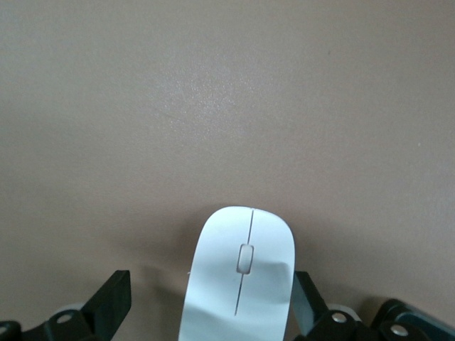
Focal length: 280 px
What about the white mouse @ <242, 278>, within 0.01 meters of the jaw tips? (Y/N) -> N.
